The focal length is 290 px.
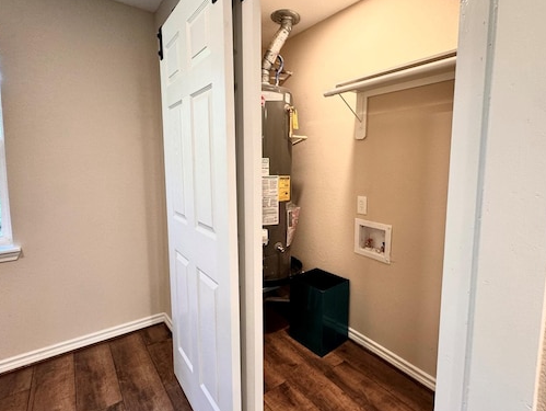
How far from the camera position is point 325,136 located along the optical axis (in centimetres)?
216

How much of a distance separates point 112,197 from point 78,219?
0.79 feet

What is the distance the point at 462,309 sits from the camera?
47 cm

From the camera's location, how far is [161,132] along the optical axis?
221 cm

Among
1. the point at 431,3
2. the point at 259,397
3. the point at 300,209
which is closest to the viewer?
the point at 259,397

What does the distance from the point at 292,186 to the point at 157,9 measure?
166 centimetres

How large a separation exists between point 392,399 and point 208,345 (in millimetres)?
1073

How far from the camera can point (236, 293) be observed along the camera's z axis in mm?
1084

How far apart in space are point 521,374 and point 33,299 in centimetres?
242

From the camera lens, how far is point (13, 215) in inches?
71.9

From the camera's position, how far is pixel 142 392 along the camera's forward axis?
1728mm

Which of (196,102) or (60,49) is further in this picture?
(60,49)

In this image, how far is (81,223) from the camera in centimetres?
203

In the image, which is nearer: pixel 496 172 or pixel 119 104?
pixel 496 172

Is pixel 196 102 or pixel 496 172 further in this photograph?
pixel 196 102

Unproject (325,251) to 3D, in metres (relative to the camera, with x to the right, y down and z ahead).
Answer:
(0.42, 0.35, 2.28)

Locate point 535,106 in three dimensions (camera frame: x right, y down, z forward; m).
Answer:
(0.34, -0.13, 0.35)

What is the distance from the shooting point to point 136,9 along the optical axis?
6.64 feet

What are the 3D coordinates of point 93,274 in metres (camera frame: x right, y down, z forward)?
(-1.24, 0.47, 2.12)

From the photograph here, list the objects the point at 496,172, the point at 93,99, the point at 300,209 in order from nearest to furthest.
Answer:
the point at 496,172, the point at 93,99, the point at 300,209

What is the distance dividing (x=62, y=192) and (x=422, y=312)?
2.35 meters

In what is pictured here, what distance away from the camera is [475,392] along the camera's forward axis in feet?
1.51

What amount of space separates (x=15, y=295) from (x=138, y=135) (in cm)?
123
